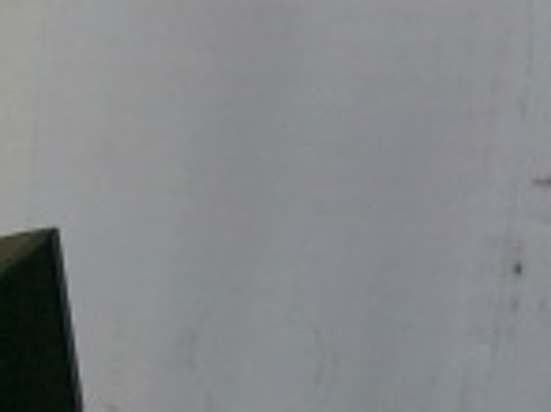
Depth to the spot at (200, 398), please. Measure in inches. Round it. About 12 inches.
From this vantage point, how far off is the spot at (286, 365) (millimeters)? I'd say 301 millimeters.
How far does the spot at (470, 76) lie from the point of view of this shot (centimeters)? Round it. Estimated at 28 centimeters.
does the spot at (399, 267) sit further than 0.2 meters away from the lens Yes
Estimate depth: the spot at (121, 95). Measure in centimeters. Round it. Depth: 31 centimeters.
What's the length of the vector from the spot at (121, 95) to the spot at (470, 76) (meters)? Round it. About 0.13 meters.
